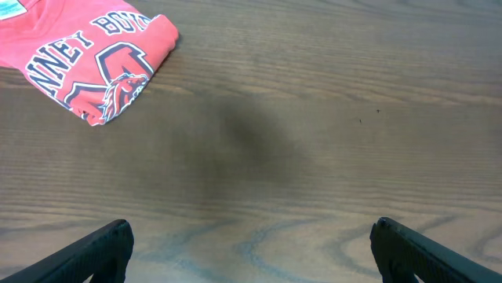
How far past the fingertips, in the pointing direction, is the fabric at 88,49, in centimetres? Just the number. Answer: 28.2
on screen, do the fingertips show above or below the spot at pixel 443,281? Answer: above
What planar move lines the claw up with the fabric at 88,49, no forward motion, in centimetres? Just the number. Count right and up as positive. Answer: -21.8, +3.5
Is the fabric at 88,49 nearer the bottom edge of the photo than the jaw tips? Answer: no
